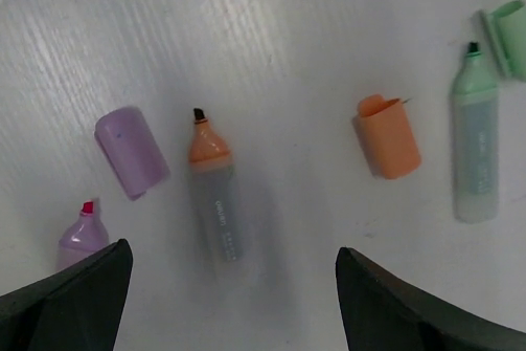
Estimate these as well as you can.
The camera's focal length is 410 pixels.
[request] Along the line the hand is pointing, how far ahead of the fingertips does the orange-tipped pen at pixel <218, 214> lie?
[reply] 0.057 meters
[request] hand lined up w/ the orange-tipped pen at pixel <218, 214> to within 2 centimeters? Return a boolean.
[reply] False
